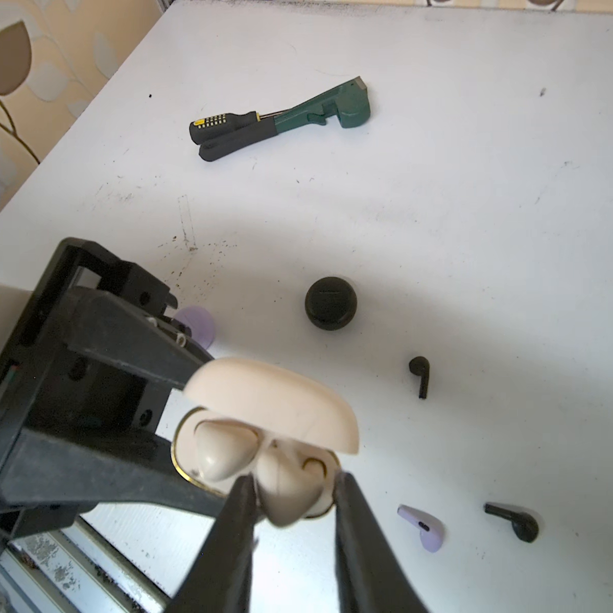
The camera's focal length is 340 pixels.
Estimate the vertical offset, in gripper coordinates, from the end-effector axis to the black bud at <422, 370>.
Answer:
93 millimeters down
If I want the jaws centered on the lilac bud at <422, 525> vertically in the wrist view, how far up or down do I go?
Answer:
164 millimeters down
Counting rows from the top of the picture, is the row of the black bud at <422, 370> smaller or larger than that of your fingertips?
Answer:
smaller
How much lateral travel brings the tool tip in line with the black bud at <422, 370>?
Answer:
110 millimeters right
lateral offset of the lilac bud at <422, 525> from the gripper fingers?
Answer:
95 millimeters right
